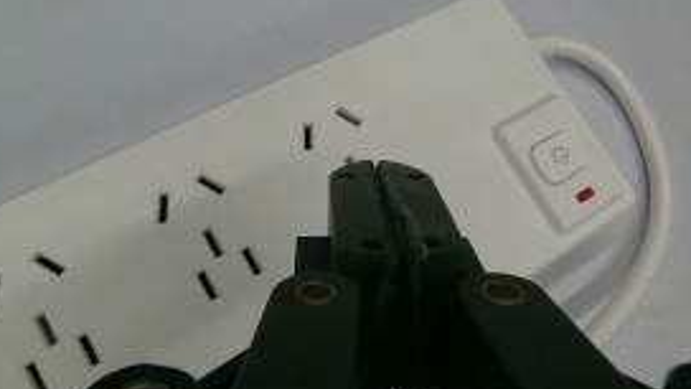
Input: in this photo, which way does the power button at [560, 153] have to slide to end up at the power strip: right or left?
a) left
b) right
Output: a) left
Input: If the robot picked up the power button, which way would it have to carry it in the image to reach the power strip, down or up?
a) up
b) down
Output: b) down
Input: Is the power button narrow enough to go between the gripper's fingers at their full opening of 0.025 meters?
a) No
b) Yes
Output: b) Yes
